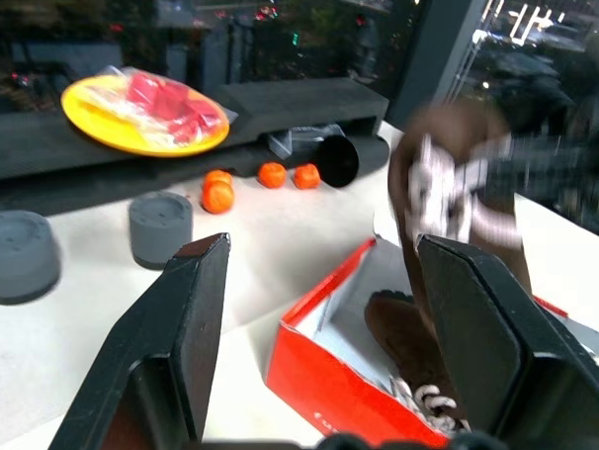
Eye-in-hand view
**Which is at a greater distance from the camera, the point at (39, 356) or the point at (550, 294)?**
point at (550, 294)

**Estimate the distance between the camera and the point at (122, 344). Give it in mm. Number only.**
62

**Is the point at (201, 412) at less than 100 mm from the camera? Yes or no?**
yes

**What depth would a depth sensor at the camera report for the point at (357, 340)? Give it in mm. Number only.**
340

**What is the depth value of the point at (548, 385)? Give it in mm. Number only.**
62

